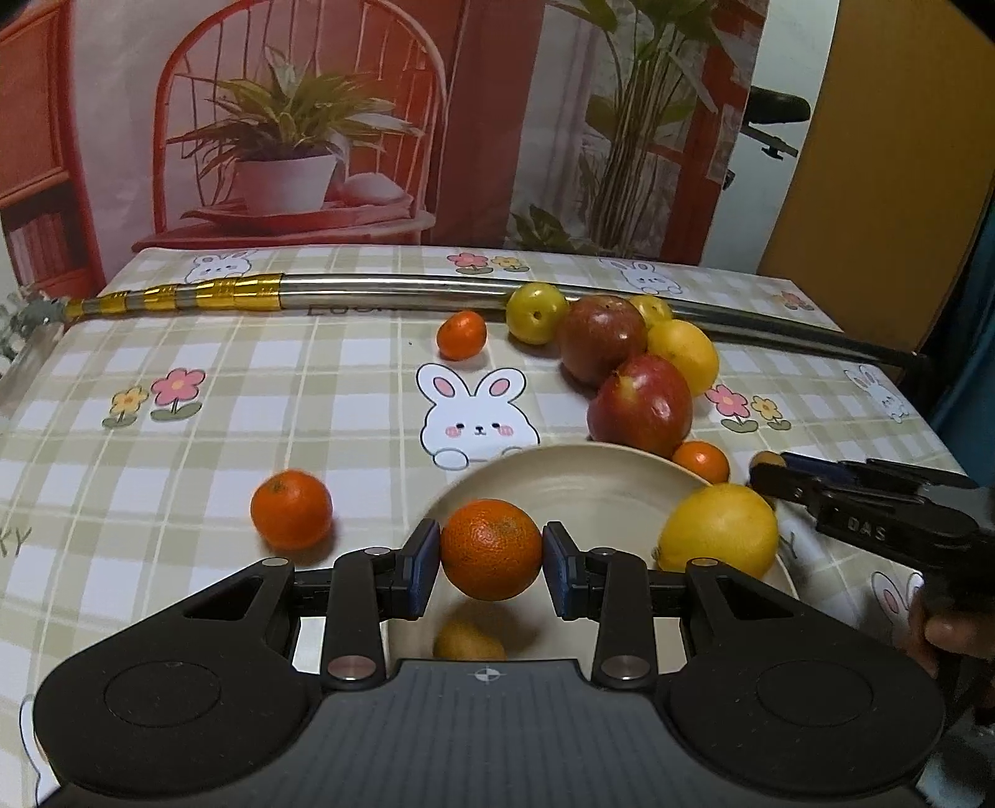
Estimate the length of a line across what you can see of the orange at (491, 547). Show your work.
Real size ≈ 3.3 cm
Edge pixels: (491, 500), (491, 600)
Apparent size = 600 − 500 = 100 px
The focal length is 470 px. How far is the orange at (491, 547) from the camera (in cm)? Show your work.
Distance = focal length × real size / apparent size = 470 × 3.3 / 100 = 15.5 cm
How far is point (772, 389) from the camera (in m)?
0.366
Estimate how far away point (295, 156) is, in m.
0.516
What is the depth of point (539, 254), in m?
0.504
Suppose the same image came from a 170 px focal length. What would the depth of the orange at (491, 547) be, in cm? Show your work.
Distance = focal length × real size / apparent size = 170 × 3.3 / 100 = 5.6 cm
